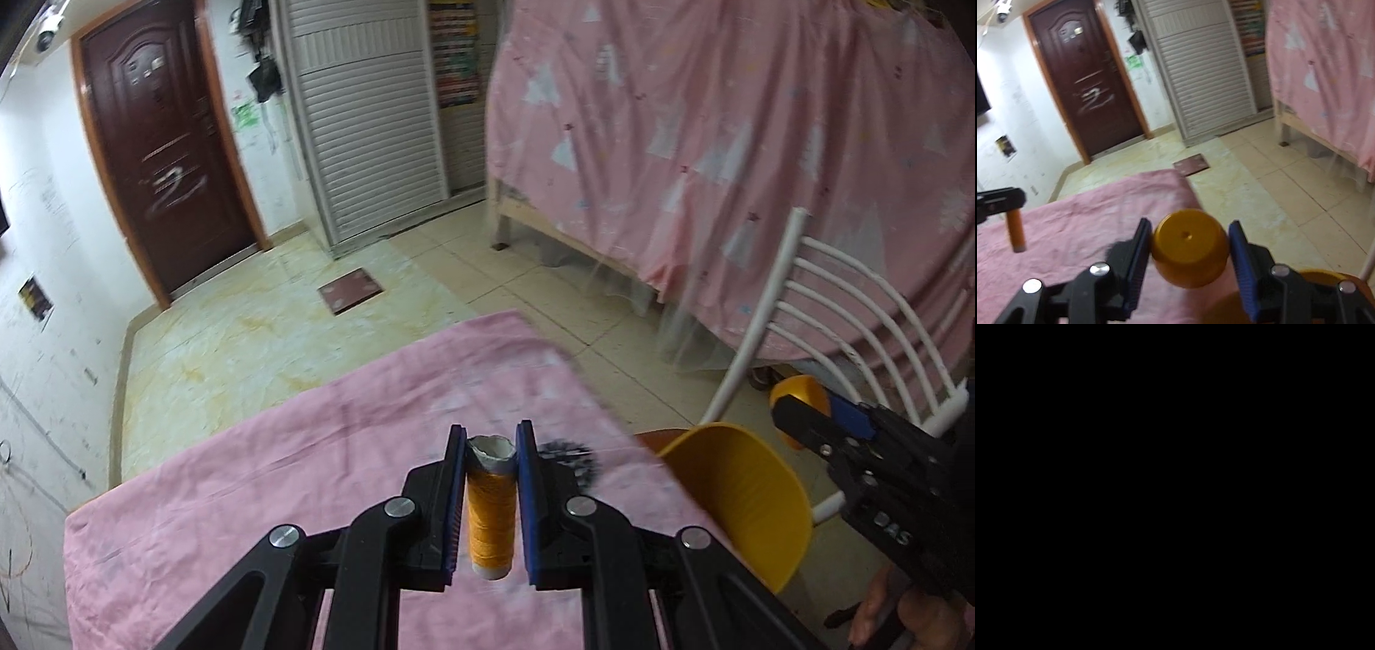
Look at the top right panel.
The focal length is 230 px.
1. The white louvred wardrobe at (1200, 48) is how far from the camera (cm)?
about 183.2 centimetres
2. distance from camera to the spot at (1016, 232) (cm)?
about 17.1 centimetres
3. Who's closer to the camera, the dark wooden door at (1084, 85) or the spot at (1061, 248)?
the spot at (1061, 248)
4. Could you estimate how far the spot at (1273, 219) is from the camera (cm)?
about 114.1 centimetres
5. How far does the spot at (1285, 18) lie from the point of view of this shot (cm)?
about 112.2 centimetres
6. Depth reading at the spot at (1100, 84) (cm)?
about 249.0 centimetres
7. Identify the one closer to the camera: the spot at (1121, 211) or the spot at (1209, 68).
the spot at (1121, 211)
